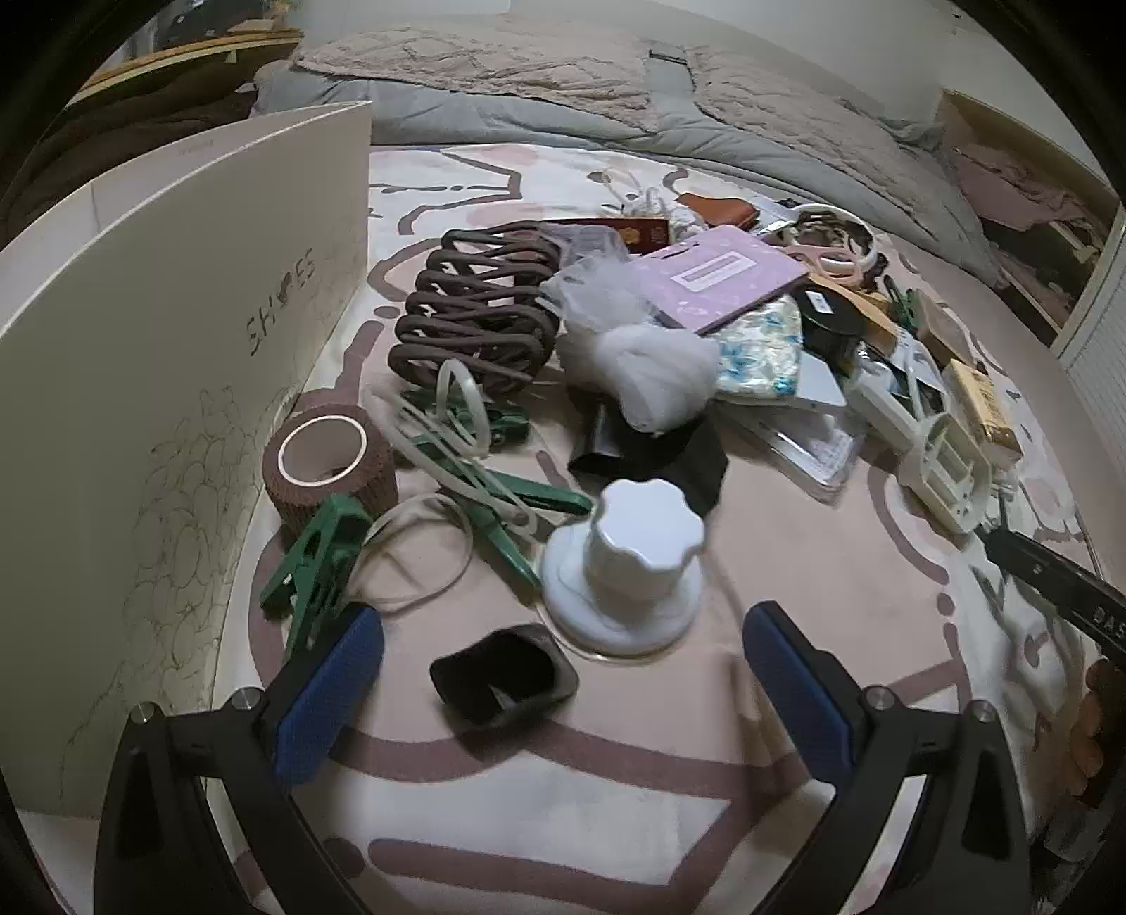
Input: Sweeping your gaze down the frame from its upper edge, which would you notice first, the white knob-shaped cap at (642, 541) or the lilac card at (709, 277)?
[A] the white knob-shaped cap
[B] the lilac card
Output: B
Input: If a gradient fades the image to black at its top edge, which of the white knob-shaped cap at (642, 541) or the lilac card at (709, 277) would be dimmed more?
[A] the lilac card
[B] the white knob-shaped cap
Output: A
